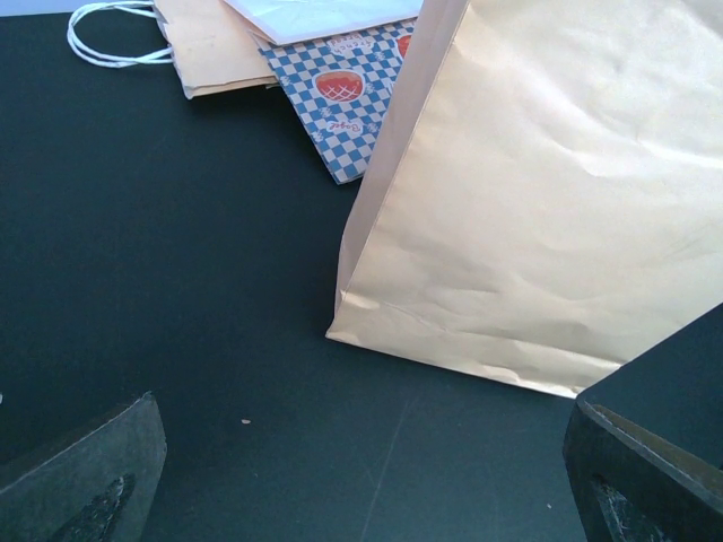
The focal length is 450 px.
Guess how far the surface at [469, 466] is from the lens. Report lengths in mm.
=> roughly 321 millimeters
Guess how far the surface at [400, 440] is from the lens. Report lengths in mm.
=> roughly 319 millimeters
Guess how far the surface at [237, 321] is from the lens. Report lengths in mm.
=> roughly 337 millimeters
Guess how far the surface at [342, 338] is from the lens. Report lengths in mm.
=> roughly 324 millimeters
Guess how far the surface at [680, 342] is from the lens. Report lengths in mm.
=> roughly 429 millimeters
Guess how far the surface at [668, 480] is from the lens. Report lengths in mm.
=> roughly 64 millimeters
